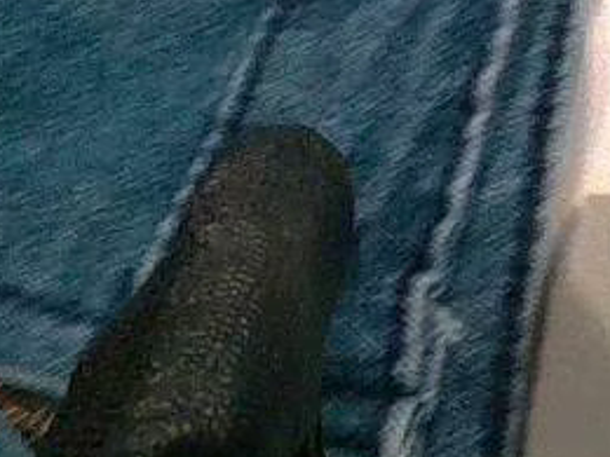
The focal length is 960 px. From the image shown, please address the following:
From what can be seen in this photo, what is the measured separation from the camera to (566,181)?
0.379 feet

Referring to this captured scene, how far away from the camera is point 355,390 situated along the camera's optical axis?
0.315 ft

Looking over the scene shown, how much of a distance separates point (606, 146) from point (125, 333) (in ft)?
0.23

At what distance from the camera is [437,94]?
0.369 ft

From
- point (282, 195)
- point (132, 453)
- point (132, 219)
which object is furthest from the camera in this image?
point (132, 219)

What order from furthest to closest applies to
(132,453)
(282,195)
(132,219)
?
(132,219) → (282,195) → (132,453)

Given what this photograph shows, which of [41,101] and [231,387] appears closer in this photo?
[231,387]

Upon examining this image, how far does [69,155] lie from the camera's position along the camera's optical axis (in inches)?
4.86

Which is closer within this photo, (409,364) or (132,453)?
(132,453)

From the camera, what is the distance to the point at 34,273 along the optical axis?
115 mm

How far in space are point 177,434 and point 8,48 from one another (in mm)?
81

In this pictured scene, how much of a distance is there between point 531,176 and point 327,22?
41 millimetres

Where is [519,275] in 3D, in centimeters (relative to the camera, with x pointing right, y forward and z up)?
(2.2, 9.6, -0.5)

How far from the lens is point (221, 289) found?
2.78 inches

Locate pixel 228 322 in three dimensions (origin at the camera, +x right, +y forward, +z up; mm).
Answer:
(-5, 69, -7)

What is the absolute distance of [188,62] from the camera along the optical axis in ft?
0.42

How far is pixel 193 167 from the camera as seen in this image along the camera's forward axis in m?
0.12

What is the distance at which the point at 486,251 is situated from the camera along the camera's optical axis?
9.7 cm

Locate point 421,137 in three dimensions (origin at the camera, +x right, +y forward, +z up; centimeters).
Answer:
(1.3, 10.0, 0.9)

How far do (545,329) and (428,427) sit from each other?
2.0 centimetres

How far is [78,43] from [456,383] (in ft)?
0.23

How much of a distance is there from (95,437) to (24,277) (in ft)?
0.18

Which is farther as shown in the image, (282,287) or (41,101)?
(41,101)
